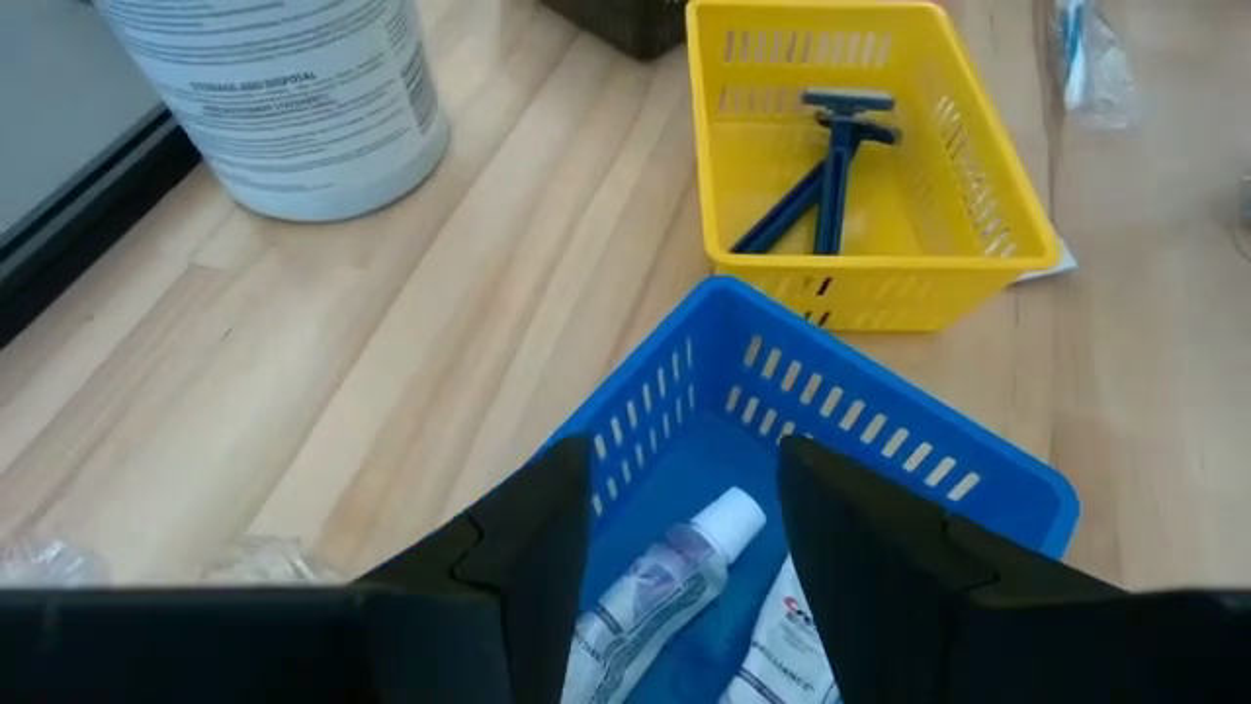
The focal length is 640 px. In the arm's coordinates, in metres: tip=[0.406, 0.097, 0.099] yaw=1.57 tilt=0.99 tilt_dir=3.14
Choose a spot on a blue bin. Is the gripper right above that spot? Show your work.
Blue bin: at (859, 423)
Going straight down, the gripper lands at: (666, 600)
Error right in the picture ≈ 0.057 m
Error up in the picture ≈ 0.046 m
Picture right, in the arm's axes = (cos(yaw), sin(yaw)) = (cos(1.57), sin(1.57)) = (0.001, 1.000)
Picture up, in the arm's axes = (-sin(yaw), cos(yaw)) = (-1.000, 0.001)
Move = error right × picture right + error up × picture up = 0.057 × (0.001, 1.000) + 0.046 × (-1.000, 0.001) = (-0.046, 0.057) m
Target = tip + move = (0.406, 0.097) + (-0.046, 0.057) = (0.360, 0.154) m
Distance to move = √((-0.046)² + 0.057²) = 0.073 m
Lined up (within 0.02 m)? 0.073 ≥ 0.02, so no
